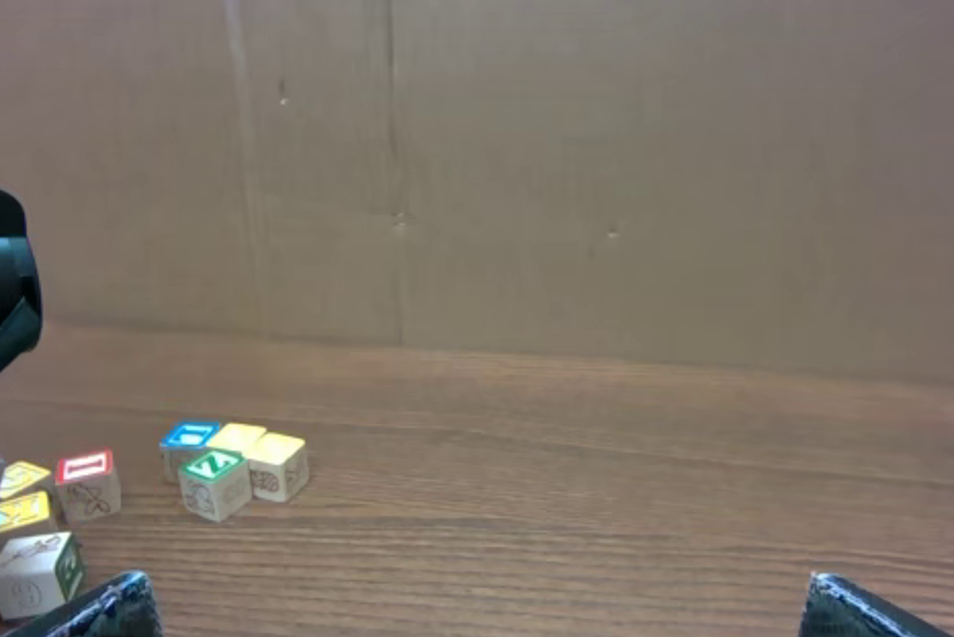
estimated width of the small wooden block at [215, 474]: 40 mm
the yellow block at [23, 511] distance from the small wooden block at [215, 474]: 102 mm
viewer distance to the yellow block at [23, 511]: 366 mm
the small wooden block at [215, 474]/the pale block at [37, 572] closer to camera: The pale block
